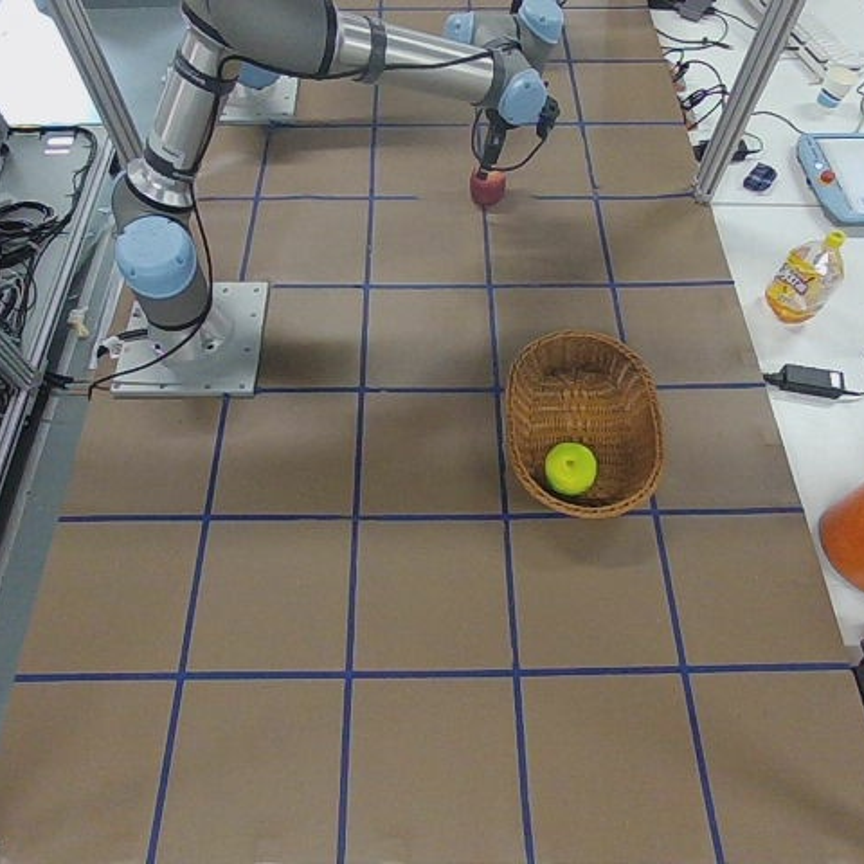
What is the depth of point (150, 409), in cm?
115.9
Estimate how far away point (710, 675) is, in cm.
93.8
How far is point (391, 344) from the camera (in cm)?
123.1
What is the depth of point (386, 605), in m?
0.995
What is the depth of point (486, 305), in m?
1.276
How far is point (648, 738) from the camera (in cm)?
90.2
